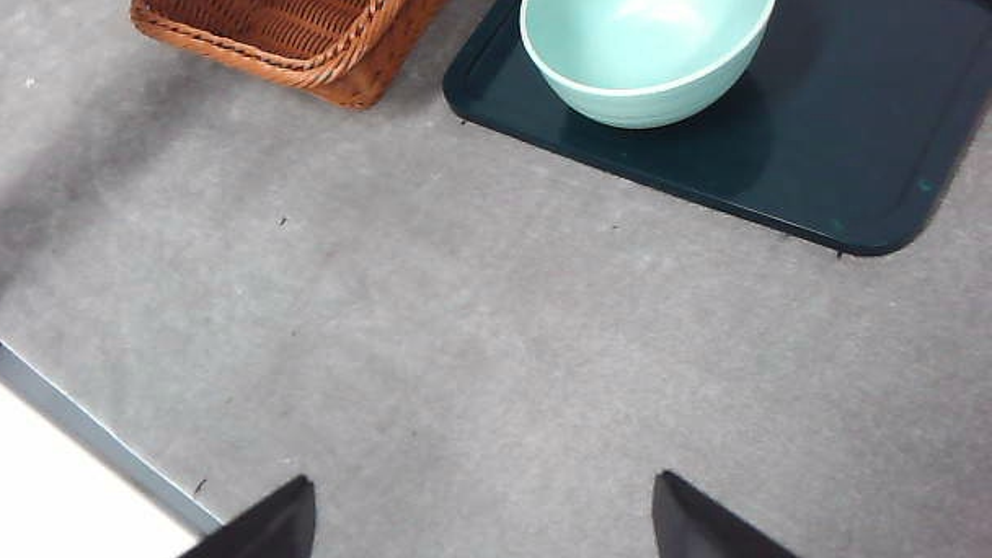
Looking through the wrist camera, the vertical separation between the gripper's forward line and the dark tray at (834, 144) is 23 mm up.
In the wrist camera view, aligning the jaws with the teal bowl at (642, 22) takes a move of 88 mm to the right and 79 mm up.
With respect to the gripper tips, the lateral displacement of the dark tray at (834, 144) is 166 mm to the right.
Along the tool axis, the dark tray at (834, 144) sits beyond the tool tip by 253 mm.
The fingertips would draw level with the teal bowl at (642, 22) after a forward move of 335 mm.
